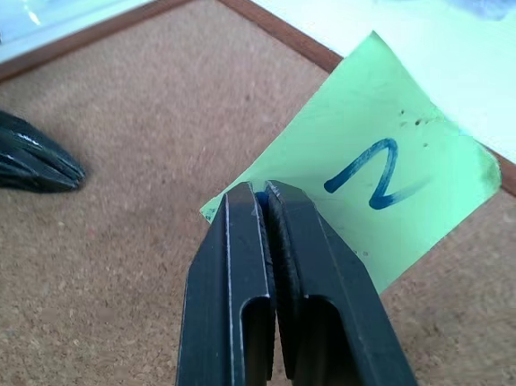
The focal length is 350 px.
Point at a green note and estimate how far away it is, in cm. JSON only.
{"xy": [391, 172], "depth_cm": 10.2}
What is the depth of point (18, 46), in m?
0.269
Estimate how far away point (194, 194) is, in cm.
17.6
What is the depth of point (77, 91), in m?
0.225
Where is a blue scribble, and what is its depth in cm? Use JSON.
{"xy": [379, 201], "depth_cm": 10.3}
